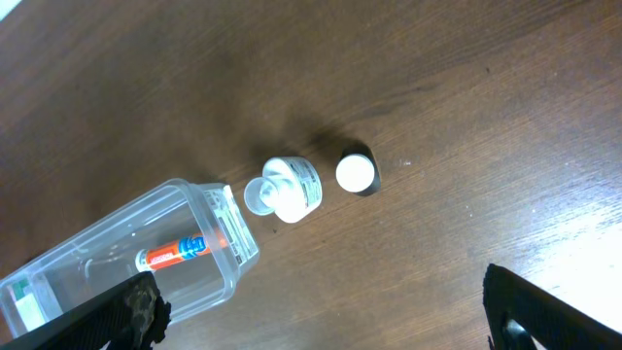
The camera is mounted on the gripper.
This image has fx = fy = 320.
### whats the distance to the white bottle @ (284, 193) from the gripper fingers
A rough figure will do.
About 0.18 meters

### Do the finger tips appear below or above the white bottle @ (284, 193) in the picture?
Below

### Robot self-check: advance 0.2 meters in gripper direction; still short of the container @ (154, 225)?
Yep

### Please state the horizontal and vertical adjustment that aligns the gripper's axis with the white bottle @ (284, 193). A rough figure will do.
0.02 meters left and 0.06 meters down

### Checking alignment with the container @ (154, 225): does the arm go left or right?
Left

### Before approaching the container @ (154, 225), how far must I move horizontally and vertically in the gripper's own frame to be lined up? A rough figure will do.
0.22 meters left and 0.18 meters down

